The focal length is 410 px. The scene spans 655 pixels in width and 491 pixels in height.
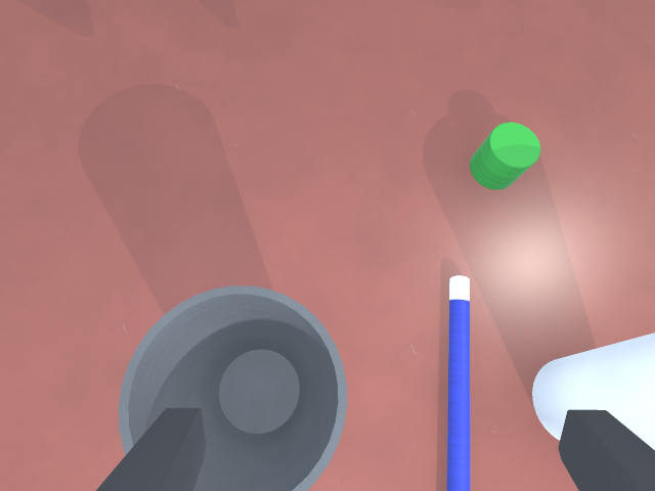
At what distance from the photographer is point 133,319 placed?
24.0 centimetres

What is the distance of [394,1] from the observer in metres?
0.334

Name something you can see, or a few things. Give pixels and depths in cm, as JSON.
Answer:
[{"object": "cylinder", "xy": [505, 155], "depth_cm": 25.8}, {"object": "cup", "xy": [243, 387], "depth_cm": 22.9}, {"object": "marker", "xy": [459, 386], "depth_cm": 23.1}]

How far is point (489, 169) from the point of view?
0.884ft

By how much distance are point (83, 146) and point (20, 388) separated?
0.150m

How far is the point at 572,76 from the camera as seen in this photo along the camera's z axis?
325mm

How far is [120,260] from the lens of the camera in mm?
250

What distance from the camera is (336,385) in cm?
13.8

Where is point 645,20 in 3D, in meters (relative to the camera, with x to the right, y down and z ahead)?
(0.269, -0.190, 0.350)

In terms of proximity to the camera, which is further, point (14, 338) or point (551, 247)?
point (551, 247)

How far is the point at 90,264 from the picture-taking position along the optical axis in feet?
0.813

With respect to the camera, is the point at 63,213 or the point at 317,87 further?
the point at 317,87

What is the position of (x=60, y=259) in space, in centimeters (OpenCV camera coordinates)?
(-15.9, 0.8, 24.7)

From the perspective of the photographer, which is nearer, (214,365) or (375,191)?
(214,365)

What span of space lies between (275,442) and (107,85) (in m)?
0.259

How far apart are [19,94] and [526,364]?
1.224 feet

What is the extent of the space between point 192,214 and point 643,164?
323 millimetres

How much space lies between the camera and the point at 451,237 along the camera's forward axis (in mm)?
272
